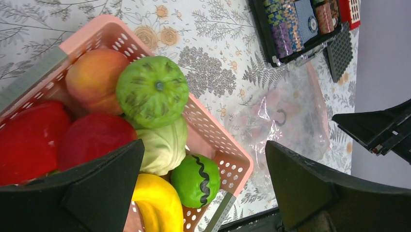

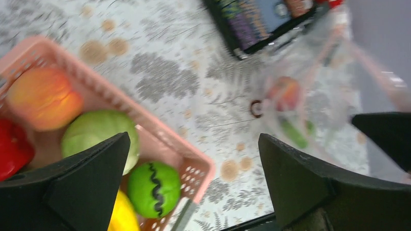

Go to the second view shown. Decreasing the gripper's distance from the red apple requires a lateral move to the right.
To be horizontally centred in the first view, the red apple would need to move right.
